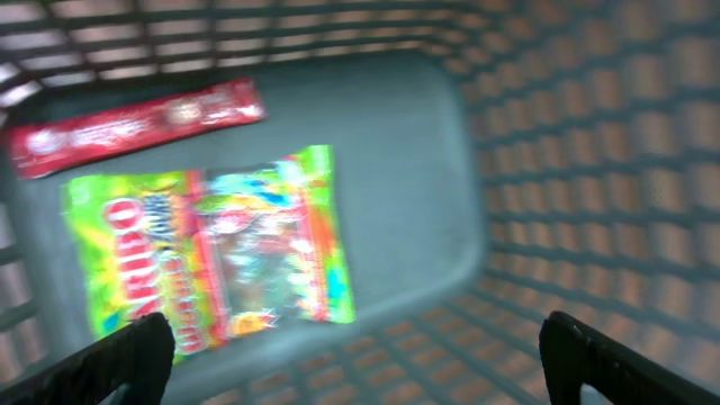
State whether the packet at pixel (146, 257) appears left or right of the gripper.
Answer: left
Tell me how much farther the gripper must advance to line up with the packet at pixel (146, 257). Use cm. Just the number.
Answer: 13.1
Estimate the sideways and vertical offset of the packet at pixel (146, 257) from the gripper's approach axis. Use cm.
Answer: 14.3 left, then 6.7 down
